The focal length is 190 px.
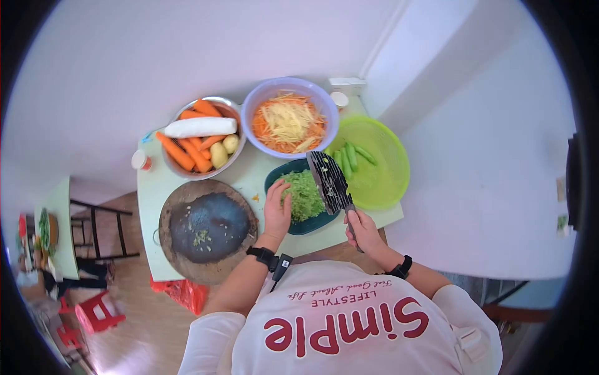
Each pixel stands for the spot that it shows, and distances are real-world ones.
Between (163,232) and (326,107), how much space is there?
0.692 metres

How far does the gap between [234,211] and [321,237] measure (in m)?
0.306

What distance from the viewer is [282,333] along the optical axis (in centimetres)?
17.7

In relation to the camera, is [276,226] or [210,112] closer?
[276,226]

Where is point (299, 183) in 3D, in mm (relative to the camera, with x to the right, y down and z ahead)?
(34, 7, 601)

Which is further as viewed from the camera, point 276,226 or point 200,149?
point 200,149

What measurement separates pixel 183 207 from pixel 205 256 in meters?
0.170

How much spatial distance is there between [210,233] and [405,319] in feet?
1.768

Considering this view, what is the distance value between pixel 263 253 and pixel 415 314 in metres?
0.328

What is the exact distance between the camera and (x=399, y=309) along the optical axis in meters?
0.177

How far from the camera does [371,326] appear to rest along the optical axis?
0.176m

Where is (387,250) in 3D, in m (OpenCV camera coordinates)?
(0.213, 0.149, 0.355)

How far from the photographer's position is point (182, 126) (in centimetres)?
53.1

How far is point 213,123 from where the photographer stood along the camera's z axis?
1.772 feet

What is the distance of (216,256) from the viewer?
0.520 meters

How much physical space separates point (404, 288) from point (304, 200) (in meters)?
0.416

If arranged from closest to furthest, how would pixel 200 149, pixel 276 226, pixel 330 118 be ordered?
1. pixel 276 226
2. pixel 200 149
3. pixel 330 118

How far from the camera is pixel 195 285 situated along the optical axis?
0.988m

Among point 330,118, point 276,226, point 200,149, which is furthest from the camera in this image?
point 330,118

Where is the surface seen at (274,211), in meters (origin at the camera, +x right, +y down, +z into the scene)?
(-0.034, 0.070, 0.442)

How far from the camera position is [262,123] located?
23.93 inches

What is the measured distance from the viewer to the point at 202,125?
537mm
